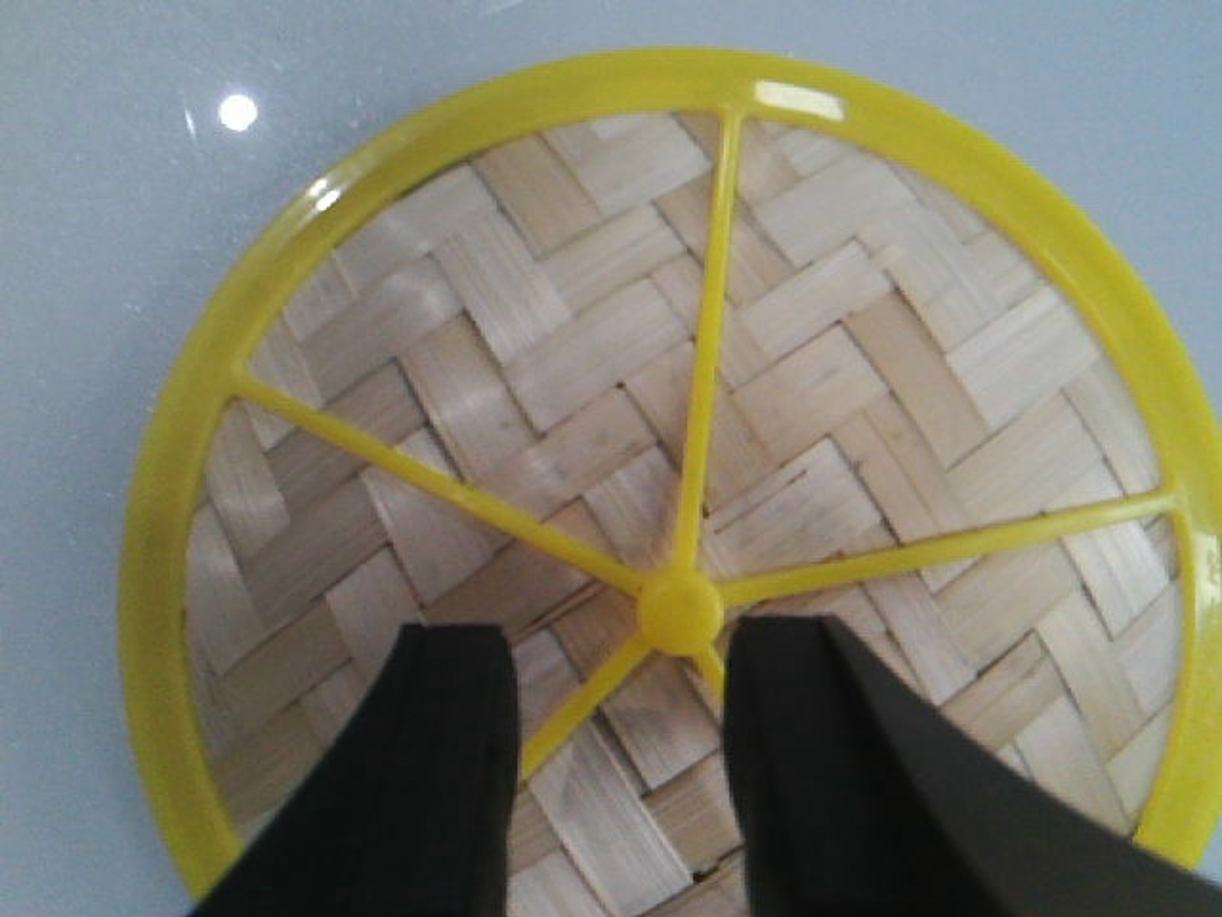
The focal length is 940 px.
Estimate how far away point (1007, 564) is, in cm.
17.2
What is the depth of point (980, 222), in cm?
18.5
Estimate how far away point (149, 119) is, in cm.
21.8
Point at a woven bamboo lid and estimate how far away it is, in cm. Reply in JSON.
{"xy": [923, 467], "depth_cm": 17.1}
